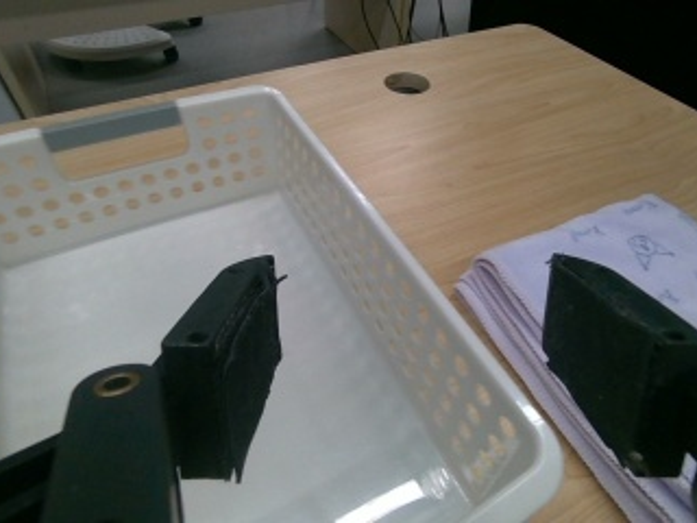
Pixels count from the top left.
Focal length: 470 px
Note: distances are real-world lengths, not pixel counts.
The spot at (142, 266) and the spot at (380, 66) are 353 millimetres apart.
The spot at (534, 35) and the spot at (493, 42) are 64 millimetres apart.
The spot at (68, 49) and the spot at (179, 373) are 1961 millimetres apart.
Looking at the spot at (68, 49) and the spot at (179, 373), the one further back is the spot at (68, 49).
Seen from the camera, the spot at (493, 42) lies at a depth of 582 millimetres.
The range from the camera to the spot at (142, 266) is 317 millimetres.
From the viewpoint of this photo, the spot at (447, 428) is 219 millimetres away.
